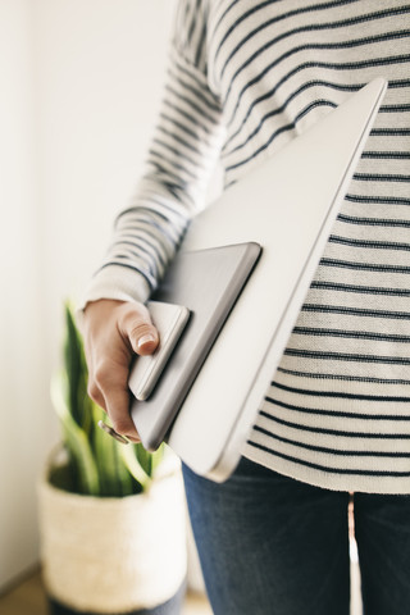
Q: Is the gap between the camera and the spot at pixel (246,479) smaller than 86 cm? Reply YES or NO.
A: YES
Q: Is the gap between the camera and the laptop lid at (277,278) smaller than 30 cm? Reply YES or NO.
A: NO
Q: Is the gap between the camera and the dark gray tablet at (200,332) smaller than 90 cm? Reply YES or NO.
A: YES
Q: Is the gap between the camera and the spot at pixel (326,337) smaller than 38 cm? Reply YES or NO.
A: NO
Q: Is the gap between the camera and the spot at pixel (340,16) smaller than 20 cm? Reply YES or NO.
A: NO
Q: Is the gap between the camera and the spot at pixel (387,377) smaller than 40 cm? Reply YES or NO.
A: NO
